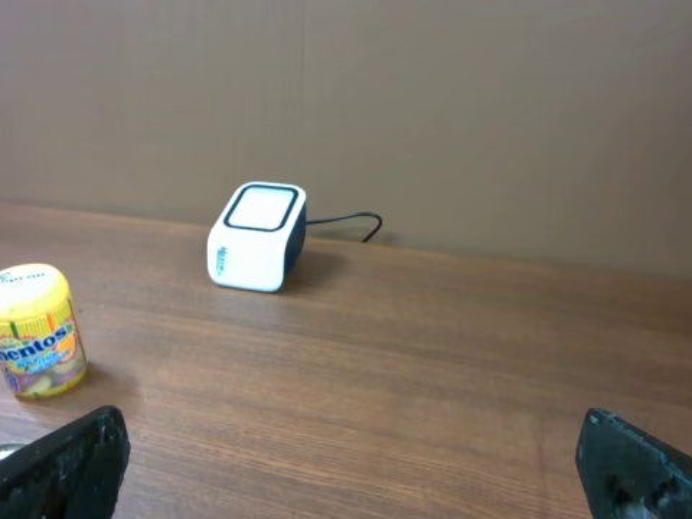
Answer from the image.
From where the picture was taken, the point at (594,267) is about 23.9 inches away.
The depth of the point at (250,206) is 21.4 inches.
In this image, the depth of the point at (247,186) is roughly 22.6 inches.
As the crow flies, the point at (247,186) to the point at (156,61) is 9.0 inches.
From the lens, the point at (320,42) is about 22.5 inches away.
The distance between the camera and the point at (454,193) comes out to 24.0 inches.
